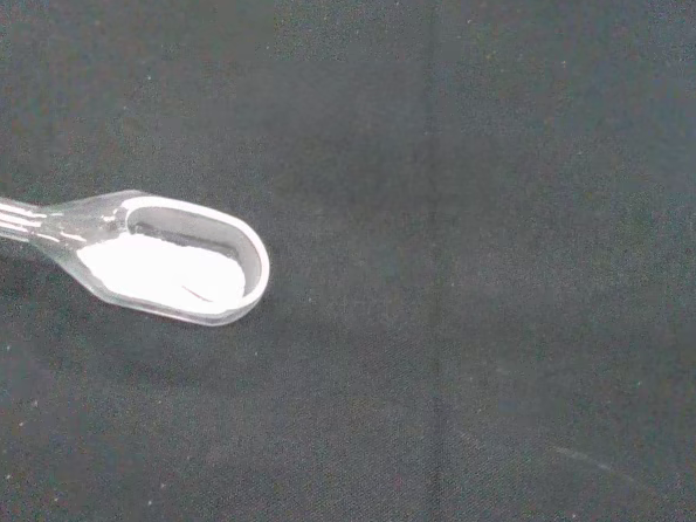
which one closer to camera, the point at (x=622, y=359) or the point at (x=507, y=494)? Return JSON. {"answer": "point at (x=507, y=494)"}
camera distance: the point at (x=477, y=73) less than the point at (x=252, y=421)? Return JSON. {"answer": false}
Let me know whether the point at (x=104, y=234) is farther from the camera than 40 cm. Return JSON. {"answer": false}
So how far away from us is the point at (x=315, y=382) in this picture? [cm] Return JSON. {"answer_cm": 22.7}
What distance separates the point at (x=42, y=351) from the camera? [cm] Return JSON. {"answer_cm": 21.5}
